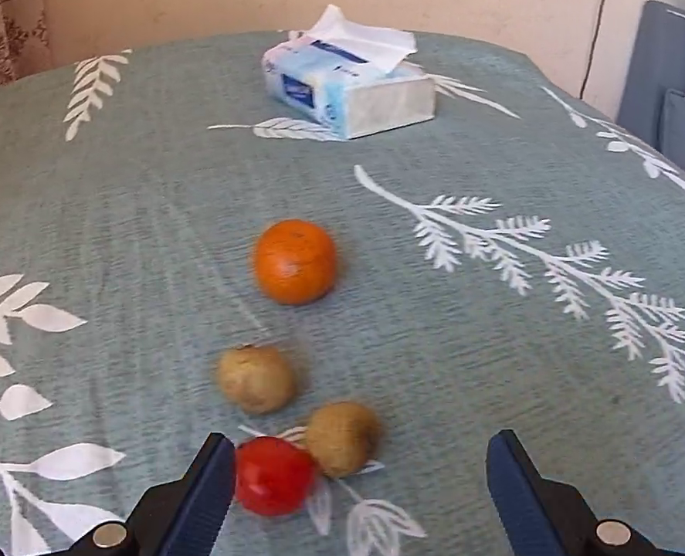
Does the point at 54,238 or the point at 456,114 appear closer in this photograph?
the point at 54,238

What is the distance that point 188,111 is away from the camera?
14.94 inches

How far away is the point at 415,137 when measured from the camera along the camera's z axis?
0.352 metres

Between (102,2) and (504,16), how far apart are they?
1030 millimetres

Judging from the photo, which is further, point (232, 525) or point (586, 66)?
point (586, 66)

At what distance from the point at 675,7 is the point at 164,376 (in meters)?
1.835

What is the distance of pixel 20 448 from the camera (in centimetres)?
15.4

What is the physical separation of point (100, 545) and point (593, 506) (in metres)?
0.166

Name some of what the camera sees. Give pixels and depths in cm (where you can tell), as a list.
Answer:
- tissue box (347,86): 31.8 cm
- desk (520,425)
- orange (294,259): 20.7 cm
- tomato (273,475): 14.1 cm

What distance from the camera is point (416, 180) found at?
1.004 ft

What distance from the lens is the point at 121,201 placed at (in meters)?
0.278

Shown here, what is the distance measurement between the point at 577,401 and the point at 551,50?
138.0 cm

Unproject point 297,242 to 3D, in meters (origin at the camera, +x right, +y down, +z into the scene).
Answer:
(-0.020, -0.016, 0.210)

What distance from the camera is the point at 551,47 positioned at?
1211 millimetres

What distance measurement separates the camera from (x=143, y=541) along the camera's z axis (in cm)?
7.1

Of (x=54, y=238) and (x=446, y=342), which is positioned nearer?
(x=446, y=342)

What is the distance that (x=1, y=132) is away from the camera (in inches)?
14.25

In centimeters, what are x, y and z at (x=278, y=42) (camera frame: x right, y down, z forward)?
(-7.1, -25.9, 47.4)
